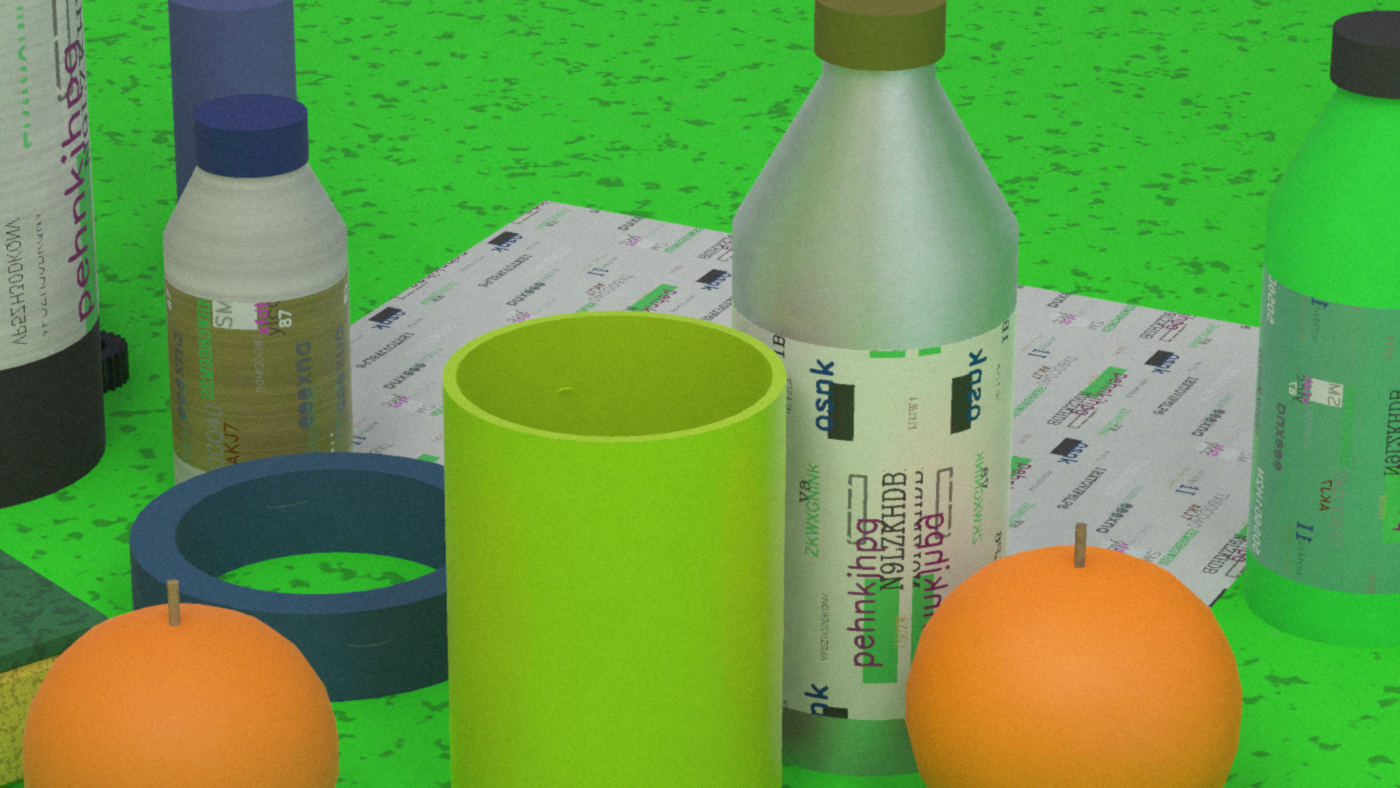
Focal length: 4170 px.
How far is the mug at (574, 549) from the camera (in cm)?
92.8
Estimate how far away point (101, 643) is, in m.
0.910
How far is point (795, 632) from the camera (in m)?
0.977
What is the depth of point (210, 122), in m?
1.086
